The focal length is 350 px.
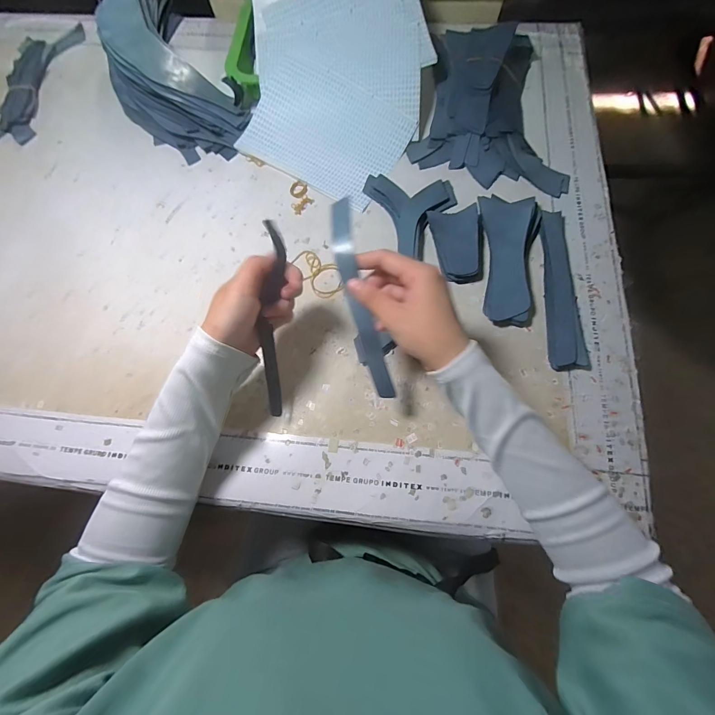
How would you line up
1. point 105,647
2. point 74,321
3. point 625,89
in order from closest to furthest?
1. point 105,647
2. point 74,321
3. point 625,89

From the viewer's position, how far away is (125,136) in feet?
1.676

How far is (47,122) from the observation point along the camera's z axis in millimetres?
528

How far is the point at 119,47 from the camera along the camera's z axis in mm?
485

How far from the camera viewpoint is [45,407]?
38.5cm

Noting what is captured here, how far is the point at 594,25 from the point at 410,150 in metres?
2.261

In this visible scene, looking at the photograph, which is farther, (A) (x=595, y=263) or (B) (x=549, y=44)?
(B) (x=549, y=44)

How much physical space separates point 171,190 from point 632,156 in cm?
221.3

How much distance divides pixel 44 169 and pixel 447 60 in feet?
1.905

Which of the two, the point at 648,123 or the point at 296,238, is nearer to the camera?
the point at 296,238

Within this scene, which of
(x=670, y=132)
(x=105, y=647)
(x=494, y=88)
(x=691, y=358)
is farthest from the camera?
(x=670, y=132)

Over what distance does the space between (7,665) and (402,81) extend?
0.666m

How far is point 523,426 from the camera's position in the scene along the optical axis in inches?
10.40

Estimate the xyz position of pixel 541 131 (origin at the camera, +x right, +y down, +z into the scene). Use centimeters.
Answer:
(25.0, -30.6, 48.0)

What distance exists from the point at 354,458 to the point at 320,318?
15.9cm

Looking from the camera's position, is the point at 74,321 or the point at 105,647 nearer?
the point at 105,647

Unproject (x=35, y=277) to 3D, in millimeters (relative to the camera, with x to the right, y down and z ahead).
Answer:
(-394, -98, 434)

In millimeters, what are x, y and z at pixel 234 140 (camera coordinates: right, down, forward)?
(-168, -297, 486)

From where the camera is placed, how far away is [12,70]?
0.554 meters

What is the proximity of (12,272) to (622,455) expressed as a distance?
0.718 m

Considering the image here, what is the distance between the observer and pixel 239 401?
38.0cm

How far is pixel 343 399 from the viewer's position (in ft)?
1.234

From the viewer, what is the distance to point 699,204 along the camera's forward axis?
1.418 m
